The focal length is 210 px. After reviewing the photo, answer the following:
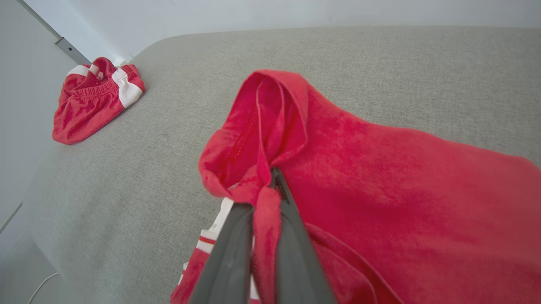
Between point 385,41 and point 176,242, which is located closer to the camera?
point 176,242

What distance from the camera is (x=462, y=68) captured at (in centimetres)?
19.4

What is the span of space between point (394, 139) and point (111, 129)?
39.2 cm

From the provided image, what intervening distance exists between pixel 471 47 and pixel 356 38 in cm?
12.3

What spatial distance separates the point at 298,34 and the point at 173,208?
30.4 centimetres

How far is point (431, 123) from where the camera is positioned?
0.173 metres

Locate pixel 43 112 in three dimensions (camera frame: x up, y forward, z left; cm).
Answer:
(22.7, 79.9, 93.1)

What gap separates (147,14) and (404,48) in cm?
78.0

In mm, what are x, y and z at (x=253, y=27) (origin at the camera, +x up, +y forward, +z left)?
(367, 535, 48)

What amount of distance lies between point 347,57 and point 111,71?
429mm

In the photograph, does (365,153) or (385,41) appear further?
(385,41)

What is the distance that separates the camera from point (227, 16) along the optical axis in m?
0.541

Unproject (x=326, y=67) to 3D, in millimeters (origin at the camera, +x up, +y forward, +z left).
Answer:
(120, 246, -66)

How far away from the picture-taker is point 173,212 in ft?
0.699

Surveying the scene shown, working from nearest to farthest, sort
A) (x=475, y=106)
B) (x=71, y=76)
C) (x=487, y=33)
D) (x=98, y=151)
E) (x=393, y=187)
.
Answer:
(x=393, y=187) < (x=475, y=106) < (x=487, y=33) < (x=98, y=151) < (x=71, y=76)

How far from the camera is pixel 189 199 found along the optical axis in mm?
213

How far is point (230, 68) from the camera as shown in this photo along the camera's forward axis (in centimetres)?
30.2

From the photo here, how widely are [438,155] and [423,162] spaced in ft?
0.044

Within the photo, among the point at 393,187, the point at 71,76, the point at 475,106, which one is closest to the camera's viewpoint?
the point at 393,187

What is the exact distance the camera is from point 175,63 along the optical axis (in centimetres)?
36.7

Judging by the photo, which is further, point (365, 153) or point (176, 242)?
point (176, 242)

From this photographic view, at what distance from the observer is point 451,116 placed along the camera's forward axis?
171 millimetres

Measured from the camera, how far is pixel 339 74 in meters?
0.233
